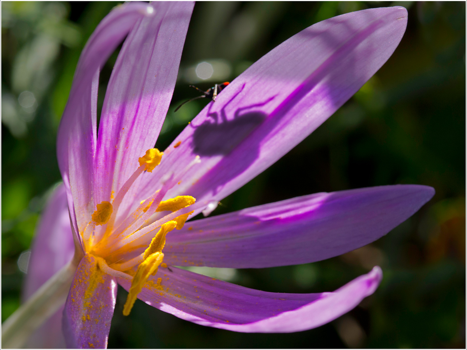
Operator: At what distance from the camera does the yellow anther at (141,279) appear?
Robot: 7.9 cm
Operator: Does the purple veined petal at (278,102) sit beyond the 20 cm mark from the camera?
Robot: No
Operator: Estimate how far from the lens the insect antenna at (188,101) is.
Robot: 9.1 cm
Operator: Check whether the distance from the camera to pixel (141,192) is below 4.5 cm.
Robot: No
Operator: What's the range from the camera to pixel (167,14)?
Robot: 8.2 cm
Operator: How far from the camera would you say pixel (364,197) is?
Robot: 8.6 cm
